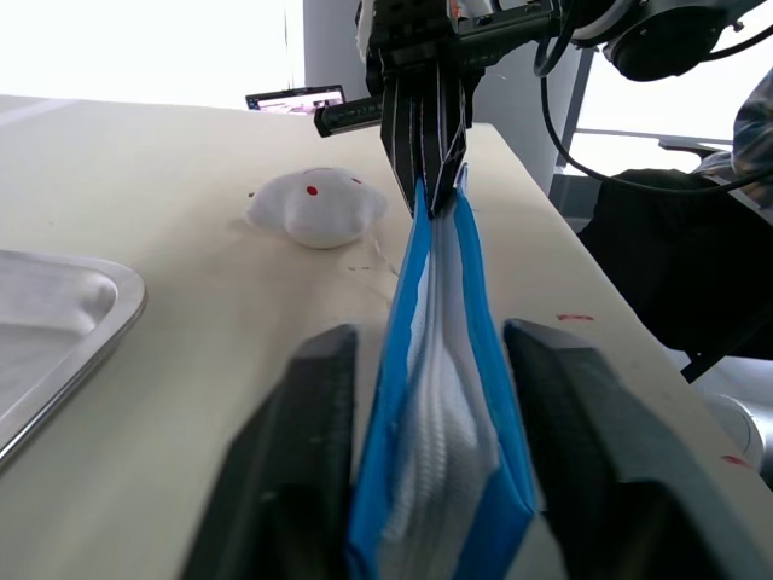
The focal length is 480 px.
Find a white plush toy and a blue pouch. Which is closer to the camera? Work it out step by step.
White plush toy: at (317, 207), depth ≈ 29.6 cm
Blue pouch: at (441, 423), depth ≈ 7.9 cm
Compare the depths: 7.9 < 29.6
Answer: blue pouch
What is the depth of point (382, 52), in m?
0.203
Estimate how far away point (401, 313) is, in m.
0.109
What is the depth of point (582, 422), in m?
0.066
